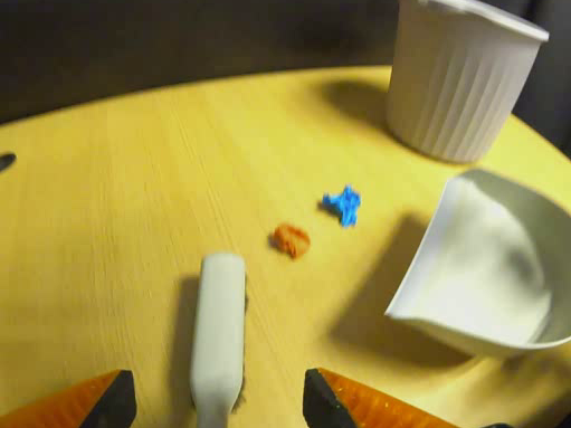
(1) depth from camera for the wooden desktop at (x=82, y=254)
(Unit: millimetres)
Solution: 295 mm
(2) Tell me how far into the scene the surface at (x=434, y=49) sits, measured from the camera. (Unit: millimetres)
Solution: 370 mm
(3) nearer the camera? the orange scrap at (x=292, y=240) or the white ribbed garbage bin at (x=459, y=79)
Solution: the orange scrap
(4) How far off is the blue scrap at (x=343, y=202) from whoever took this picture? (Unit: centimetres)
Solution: 36.5 cm
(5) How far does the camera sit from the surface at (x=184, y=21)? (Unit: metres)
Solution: 0.417 m
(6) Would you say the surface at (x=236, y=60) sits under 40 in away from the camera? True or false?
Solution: true
